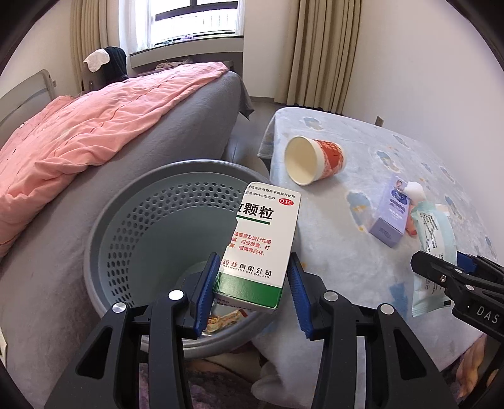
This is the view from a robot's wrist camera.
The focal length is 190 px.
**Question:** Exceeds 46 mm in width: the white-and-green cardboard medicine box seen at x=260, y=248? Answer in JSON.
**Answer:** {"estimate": false}

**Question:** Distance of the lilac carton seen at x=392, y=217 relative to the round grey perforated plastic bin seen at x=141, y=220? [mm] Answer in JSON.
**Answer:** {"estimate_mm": 378}

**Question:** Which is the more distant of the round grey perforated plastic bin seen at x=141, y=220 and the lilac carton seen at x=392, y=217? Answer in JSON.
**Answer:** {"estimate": "round grey perforated plastic bin"}

